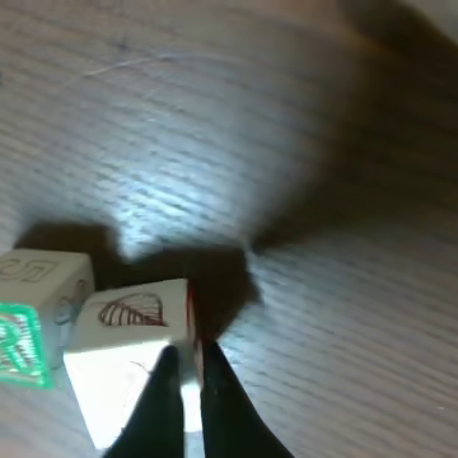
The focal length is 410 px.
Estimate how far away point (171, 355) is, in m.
0.09
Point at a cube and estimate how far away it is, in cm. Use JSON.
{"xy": [12, 312], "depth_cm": 10.6}
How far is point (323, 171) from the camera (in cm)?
10.0
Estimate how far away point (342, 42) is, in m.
0.09
